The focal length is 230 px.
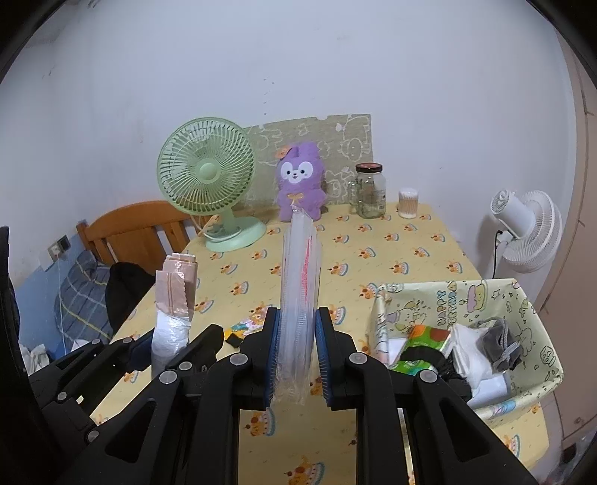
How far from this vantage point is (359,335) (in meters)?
0.293

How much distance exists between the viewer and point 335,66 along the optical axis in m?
0.466

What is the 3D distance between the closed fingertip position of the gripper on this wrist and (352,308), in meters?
0.230

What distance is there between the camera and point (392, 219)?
1.874 ft

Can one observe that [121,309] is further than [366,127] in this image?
Yes

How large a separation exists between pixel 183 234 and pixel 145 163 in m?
0.325

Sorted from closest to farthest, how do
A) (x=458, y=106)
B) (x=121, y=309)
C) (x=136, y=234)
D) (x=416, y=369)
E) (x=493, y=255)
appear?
1. (x=416, y=369)
2. (x=458, y=106)
3. (x=493, y=255)
4. (x=121, y=309)
5. (x=136, y=234)

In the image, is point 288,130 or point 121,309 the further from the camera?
point 121,309

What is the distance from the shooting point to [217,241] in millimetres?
564

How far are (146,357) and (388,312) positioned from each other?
0.235 meters

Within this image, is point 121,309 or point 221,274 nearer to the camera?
point 221,274

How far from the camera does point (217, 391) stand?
0.061 meters

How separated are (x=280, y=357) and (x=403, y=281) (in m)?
0.331

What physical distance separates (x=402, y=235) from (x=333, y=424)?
423 millimetres

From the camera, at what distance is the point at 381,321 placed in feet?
0.621

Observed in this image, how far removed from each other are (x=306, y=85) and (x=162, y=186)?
46.5 cm

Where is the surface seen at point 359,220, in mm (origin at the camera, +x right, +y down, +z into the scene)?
(166, -96, 585)

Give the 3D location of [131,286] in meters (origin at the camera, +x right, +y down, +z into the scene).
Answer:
(-0.650, 0.116, 0.729)

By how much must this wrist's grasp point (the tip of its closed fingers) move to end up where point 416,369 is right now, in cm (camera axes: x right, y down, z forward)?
(11.8, 7.5, 5.7)

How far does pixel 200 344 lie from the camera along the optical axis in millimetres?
115

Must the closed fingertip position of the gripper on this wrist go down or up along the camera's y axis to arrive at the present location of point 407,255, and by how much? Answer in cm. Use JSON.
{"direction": "up", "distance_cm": 3.9}

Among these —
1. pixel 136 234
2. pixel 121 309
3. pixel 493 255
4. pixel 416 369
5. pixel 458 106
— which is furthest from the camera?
pixel 136 234

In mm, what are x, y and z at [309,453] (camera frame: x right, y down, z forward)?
(13, 200, 170)

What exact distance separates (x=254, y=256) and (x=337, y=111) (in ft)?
1.499

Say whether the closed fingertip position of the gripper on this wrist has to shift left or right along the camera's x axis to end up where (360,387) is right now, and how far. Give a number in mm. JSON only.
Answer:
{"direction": "right", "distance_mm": 21}

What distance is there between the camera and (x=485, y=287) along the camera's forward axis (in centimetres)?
19.8

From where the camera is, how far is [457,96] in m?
0.435
